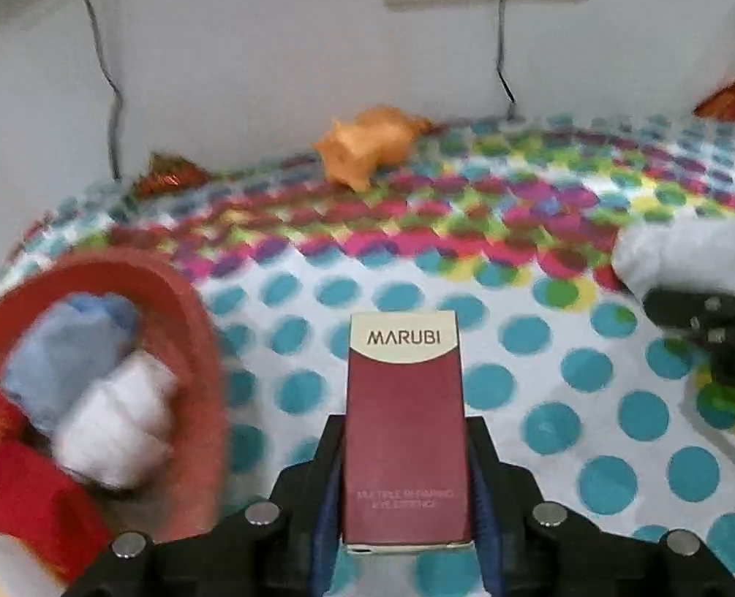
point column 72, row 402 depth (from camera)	17.9 cm
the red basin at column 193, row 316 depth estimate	19.5 cm
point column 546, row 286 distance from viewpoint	21.9 cm
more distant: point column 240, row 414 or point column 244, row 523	point column 240, row 414
